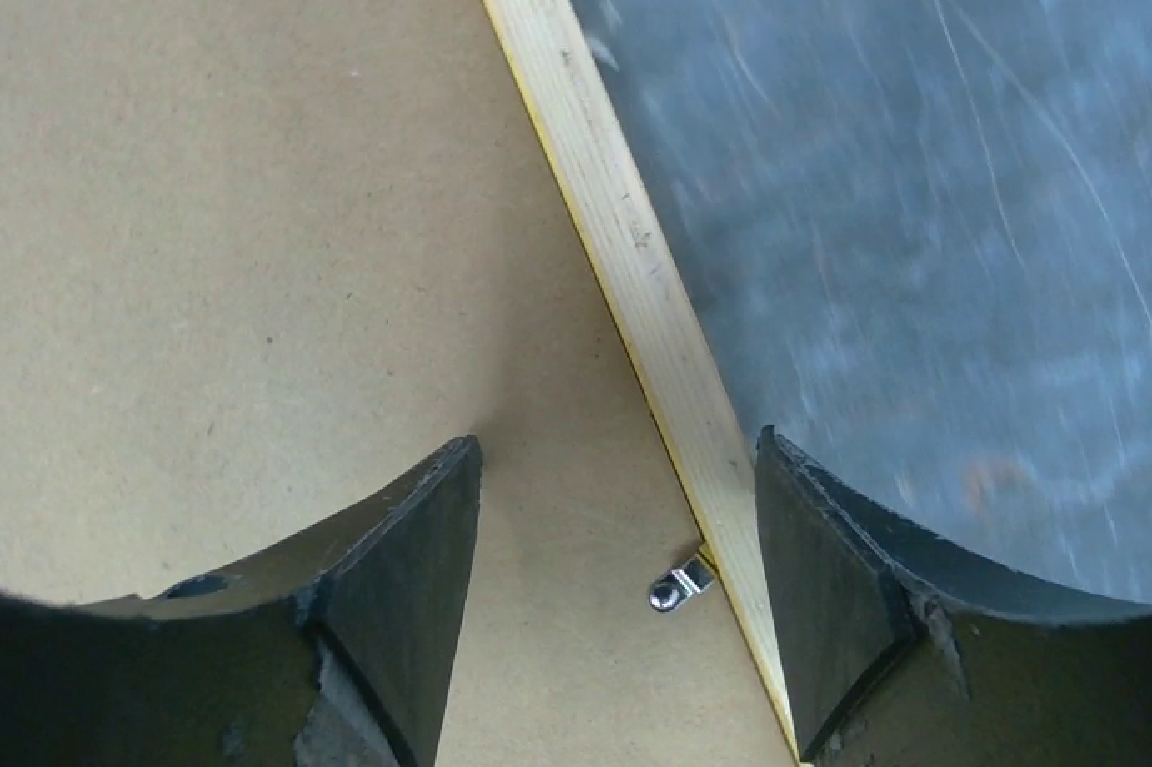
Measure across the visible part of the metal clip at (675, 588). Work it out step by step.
Actual size: about 1.7 cm
Opposite edges: (651, 606), (710, 563)
Apparent size = sqrt((710 - 651)^2 + (606 - 563)^2) = 73 px
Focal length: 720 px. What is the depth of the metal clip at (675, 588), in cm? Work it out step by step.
Depth = focal length * actual size / apparent size = 720 * 1.7 / 73 = 16.8 cm
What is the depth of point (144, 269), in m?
0.151
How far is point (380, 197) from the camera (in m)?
0.155
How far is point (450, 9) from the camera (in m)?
0.153
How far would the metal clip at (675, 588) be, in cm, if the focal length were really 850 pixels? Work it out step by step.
Depth = focal length * actual size / apparent size = 850 * 1.7 / 73 = 19.8 cm
